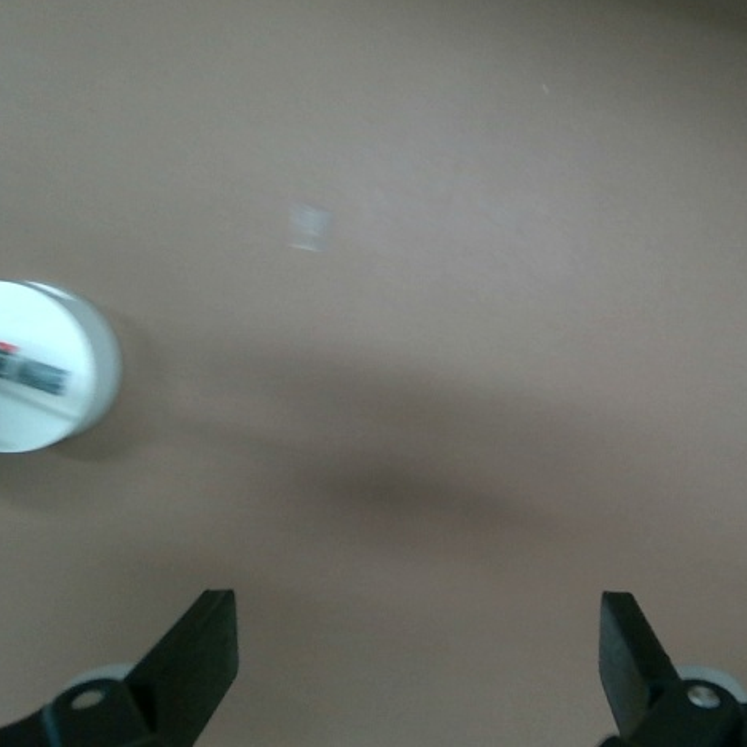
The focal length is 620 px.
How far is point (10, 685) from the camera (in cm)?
47.7
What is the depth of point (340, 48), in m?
0.42
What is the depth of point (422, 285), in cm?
45.0
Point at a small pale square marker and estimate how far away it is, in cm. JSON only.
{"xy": [311, 222], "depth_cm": 44.0}
